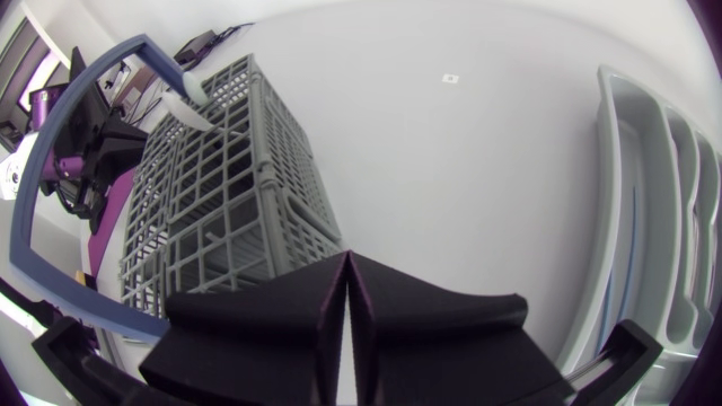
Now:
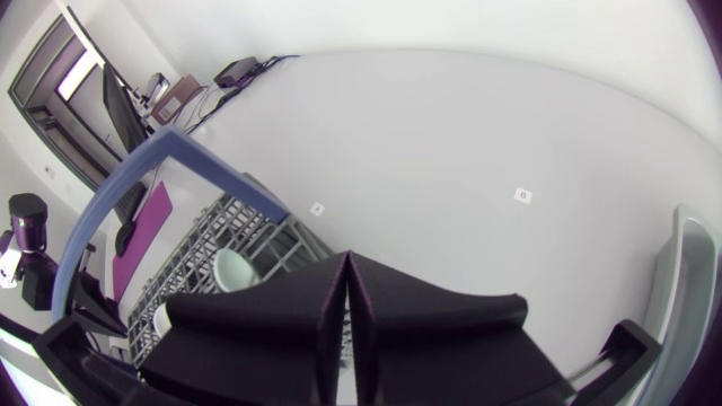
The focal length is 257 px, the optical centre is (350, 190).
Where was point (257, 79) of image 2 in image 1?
[215, 49]
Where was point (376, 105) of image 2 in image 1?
[322, 42]
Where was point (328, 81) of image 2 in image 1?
[281, 35]
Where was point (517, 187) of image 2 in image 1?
[443, 74]
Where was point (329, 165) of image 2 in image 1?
[283, 88]
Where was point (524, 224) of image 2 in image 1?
[453, 97]
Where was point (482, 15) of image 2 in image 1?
out of view
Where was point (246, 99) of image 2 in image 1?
[205, 70]
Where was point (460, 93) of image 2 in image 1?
[394, 23]
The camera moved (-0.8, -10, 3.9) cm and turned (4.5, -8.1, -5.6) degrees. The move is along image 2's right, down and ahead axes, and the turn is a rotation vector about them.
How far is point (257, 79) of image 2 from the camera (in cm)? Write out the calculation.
Same point in image 1: (215, 49)
Lens distortion: too large to triangulate
Depth: about 74.8 cm
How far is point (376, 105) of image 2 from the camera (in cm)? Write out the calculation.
Same point in image 1: (322, 42)
Lens distortion: too large to triangulate
Depth: about 38.7 cm
